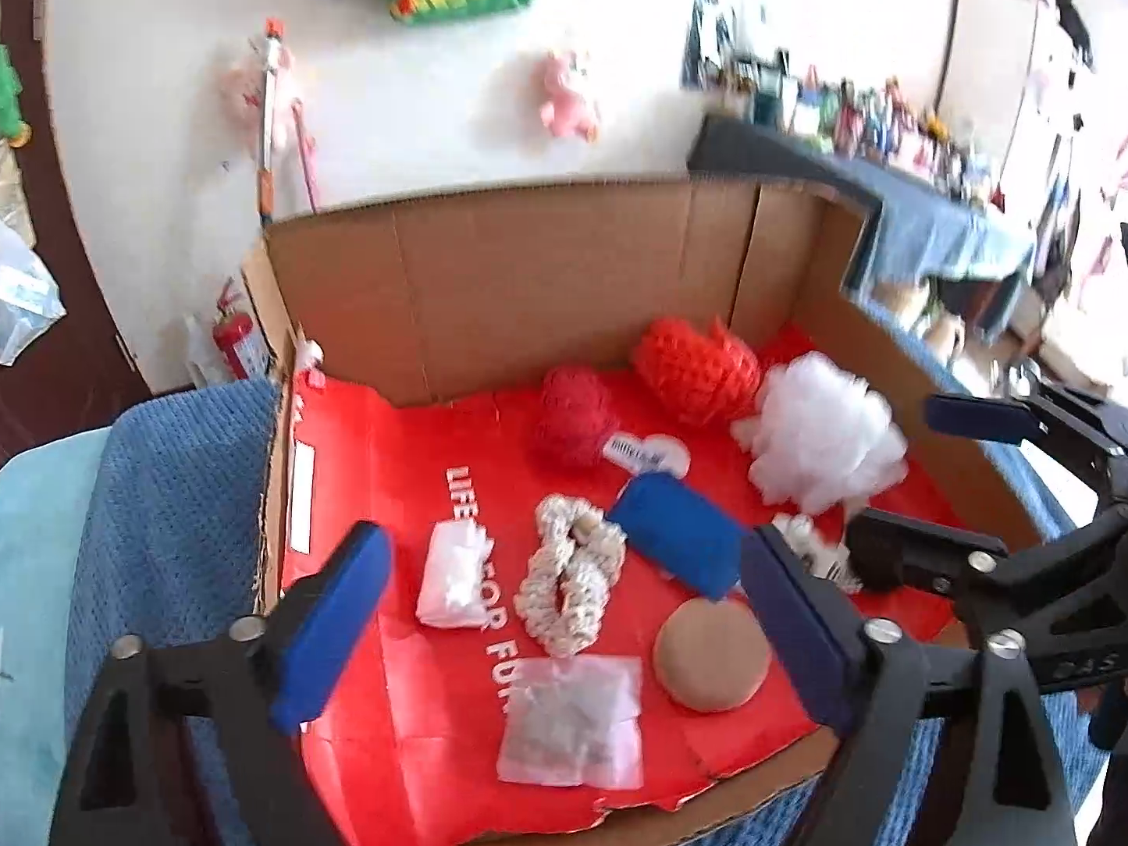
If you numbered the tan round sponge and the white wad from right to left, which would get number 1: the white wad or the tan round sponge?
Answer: the tan round sponge
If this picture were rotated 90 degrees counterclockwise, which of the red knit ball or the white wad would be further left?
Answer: the red knit ball
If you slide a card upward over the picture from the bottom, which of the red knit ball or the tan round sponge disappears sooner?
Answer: the tan round sponge
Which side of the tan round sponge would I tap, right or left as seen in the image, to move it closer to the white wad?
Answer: right
